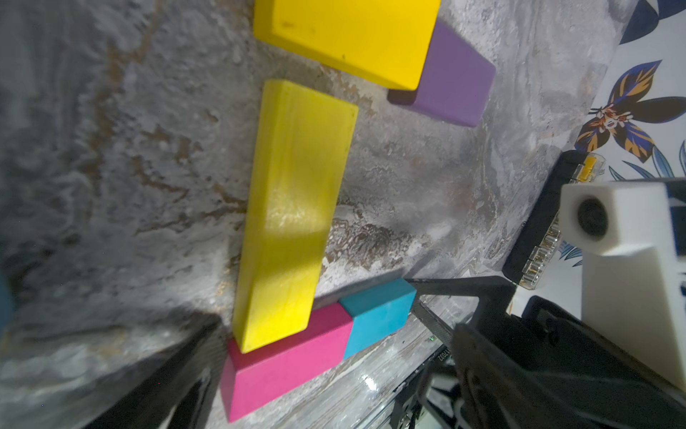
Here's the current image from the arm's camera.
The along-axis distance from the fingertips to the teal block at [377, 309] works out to 0.036 m.
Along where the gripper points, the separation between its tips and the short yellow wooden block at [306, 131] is 0.011 m.
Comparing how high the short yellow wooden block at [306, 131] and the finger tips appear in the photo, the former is higher.
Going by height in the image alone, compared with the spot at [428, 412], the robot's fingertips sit higher.
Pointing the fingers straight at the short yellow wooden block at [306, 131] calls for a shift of 0.010 m to the left and 0.074 m up.
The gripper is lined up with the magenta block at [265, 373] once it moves 0.030 m to the left and 0.017 m down.
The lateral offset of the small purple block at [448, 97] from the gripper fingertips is 0.050 m to the right.
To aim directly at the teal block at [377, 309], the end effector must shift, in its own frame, down.
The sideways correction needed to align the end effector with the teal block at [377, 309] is 0.023 m to the right.
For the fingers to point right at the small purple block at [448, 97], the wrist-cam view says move up.
